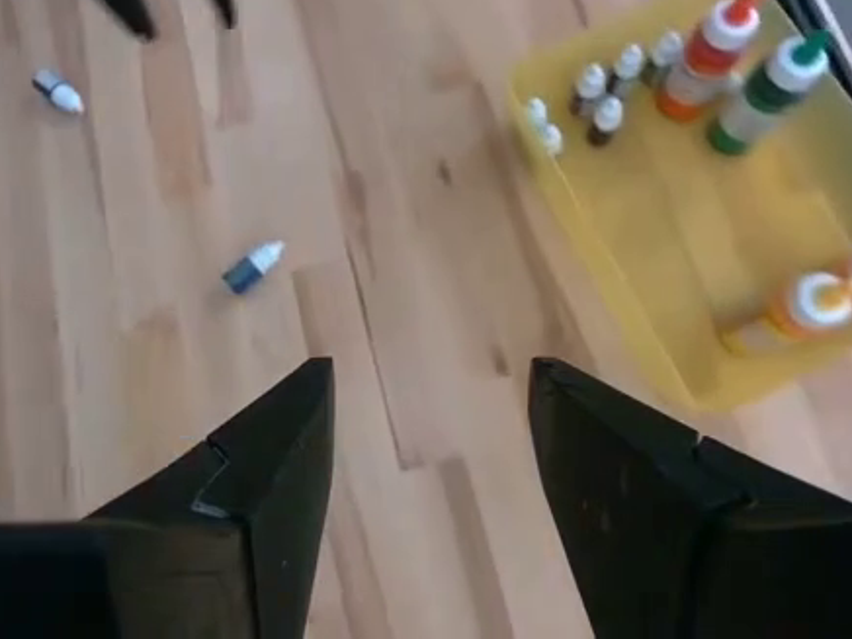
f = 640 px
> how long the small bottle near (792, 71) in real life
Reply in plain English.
Around 103 mm long.
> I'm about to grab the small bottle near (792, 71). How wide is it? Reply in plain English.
Looks like 31 mm.
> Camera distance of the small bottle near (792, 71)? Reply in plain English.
I'd say 370 mm.
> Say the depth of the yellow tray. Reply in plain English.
Estimated at 447 mm.
